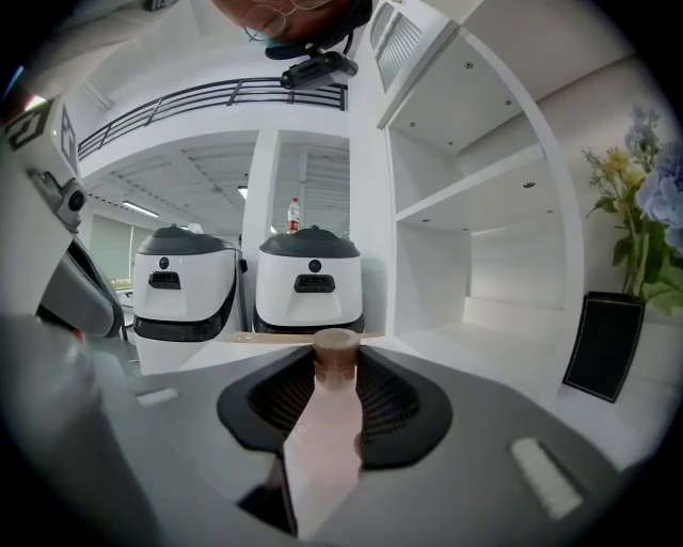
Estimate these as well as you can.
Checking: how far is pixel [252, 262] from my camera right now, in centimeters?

Its depth is about 126.0 cm.

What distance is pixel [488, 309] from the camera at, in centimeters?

I'd estimate 29.6 cm.

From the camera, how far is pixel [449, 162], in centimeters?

Pixel [449, 162] sits about 35.0 cm away.

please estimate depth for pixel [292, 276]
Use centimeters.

Close to 64.7 cm.

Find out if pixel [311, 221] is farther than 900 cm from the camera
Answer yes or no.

No

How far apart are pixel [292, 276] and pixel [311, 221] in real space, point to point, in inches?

I get 150.2 in.

